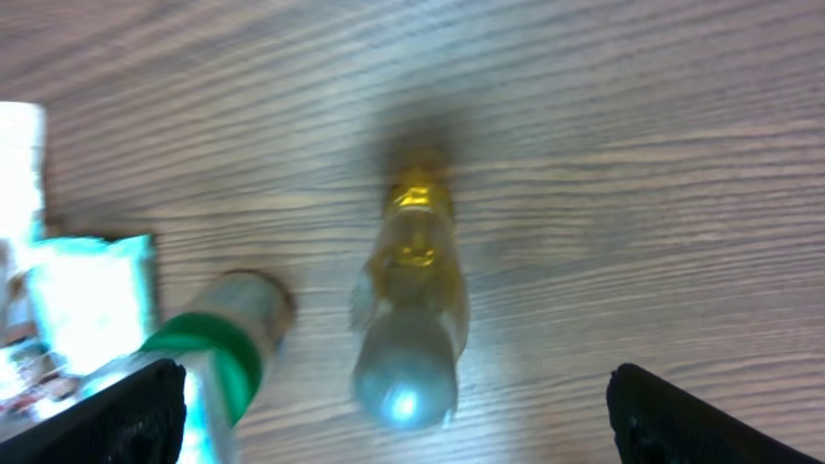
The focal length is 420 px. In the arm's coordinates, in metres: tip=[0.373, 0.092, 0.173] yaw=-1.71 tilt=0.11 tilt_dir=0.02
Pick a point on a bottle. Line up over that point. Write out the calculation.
Bottle: pixel (410, 315)
Spot straight below the gripper: (412, 267)
Error right in the image ≈ 0.000 m
Error up in the image ≈ -0.006 m
Image right, in the arm's axes = (cos(yaw), sin(yaw)) = (cos(-1.71), sin(-1.71)) = (-0.139, -0.990)
Image up, in the arm's axes = (-sin(yaw), cos(yaw)) = (0.990, -0.139)
Move = error right · image right + error up · image up = 0.000 · (-0.139, -0.990) + (-0.006) · (0.990, -0.139) = (-0.006, 0.001) m
New position = tip + move = (0.373, 0.092) + (-0.006, 0.001) = (0.367, 0.093) m
Length of the move = √((-0.006)² + 0.001²) = 0.006 m
Lined up to begin with (within 0.02 m)? 0.006 < 0.02, so yes
